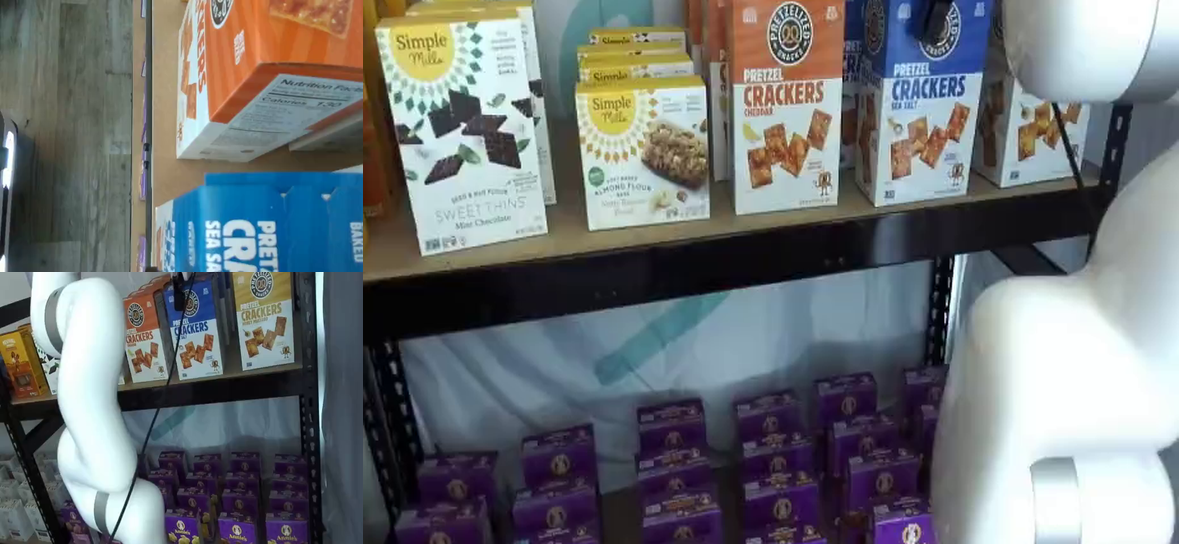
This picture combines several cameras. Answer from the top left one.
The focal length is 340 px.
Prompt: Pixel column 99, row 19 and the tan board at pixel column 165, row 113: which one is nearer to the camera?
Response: The tan board at pixel column 165, row 113 is the nearer one.

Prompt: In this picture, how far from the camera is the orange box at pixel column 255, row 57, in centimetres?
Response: 13.7 centimetres, roughly.

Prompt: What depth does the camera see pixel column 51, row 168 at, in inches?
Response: 39.5 inches from the camera.

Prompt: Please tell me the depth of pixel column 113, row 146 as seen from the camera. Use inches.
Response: Close to 41.3 inches.

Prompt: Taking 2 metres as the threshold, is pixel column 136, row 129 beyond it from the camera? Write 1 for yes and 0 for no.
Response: 0

